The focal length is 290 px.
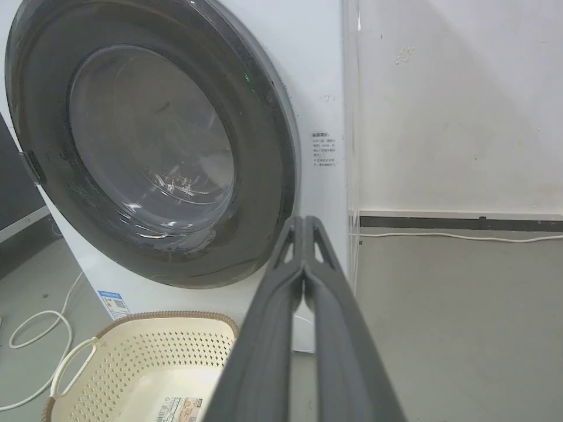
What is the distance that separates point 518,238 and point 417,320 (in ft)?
1.58

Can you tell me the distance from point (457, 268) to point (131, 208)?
836 millimetres

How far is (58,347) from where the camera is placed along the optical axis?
75.0 cm

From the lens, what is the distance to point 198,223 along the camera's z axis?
0.53 m

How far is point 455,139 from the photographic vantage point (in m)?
0.79

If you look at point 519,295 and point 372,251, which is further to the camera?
point 372,251

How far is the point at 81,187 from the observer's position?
1.706 ft

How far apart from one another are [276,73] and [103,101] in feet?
1.01

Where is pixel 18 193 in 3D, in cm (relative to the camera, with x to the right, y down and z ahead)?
(-97.7, -6.4, 107.8)

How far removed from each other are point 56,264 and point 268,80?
1210 millimetres

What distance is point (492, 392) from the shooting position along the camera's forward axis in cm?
50.1

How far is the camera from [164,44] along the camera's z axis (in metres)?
0.34

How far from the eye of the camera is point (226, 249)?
451 mm

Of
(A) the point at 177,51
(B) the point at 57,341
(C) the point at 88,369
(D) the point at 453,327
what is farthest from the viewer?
(B) the point at 57,341

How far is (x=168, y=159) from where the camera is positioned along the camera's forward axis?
20.03 inches

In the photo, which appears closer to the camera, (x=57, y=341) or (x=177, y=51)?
(x=177, y=51)

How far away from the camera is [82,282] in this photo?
3.222 ft

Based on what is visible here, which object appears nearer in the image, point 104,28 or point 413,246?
point 104,28

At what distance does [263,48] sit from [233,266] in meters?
0.31

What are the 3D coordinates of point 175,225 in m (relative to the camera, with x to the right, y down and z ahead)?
(-0.198, 0.028, 0.547)

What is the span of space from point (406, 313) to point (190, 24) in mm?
716

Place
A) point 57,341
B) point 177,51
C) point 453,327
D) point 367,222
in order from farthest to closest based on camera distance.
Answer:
1. point 367,222
2. point 57,341
3. point 453,327
4. point 177,51

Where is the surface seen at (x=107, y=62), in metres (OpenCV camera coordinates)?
(-0.247, -0.211, 0.410)
